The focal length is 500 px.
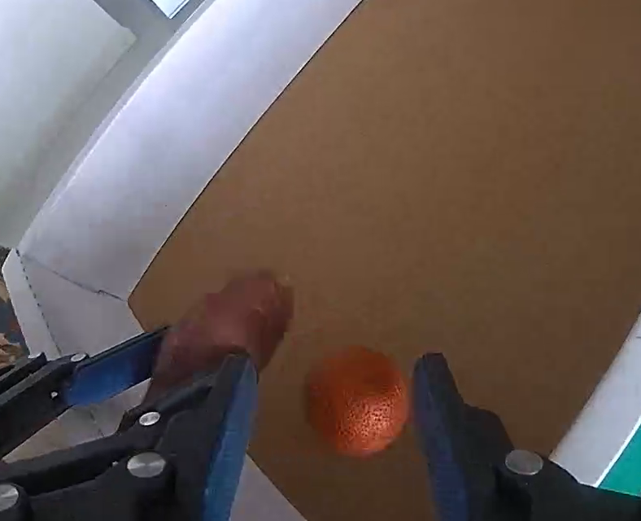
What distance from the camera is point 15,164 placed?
1.674m

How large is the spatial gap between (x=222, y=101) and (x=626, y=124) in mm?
246

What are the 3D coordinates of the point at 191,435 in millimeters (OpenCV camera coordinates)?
(-24, 32, 86)

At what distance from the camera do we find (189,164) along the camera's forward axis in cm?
32.5

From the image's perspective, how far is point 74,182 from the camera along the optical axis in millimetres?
274

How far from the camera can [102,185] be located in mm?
288

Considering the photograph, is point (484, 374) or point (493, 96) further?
point (493, 96)

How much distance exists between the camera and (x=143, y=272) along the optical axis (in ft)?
1.092

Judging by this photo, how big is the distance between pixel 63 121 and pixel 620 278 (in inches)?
77.23

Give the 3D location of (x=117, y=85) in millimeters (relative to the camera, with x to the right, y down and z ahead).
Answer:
(-744, -629, 1651)

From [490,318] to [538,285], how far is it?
0.026m

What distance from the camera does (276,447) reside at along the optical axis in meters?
0.234

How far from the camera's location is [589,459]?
97 mm

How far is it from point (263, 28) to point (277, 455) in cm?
26.3

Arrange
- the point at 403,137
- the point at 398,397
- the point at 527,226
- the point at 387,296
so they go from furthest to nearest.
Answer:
the point at 403,137
the point at 387,296
the point at 527,226
the point at 398,397

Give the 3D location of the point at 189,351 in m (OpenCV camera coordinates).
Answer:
(-0.041, 0.029, 0.153)

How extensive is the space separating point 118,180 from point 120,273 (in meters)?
0.065

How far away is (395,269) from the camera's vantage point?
0.244m

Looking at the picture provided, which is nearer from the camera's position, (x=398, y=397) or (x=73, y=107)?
(x=398, y=397)

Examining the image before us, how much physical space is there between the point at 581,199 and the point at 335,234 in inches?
5.06

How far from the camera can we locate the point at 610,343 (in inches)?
7.13

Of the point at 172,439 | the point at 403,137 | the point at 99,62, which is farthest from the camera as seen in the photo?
the point at 99,62
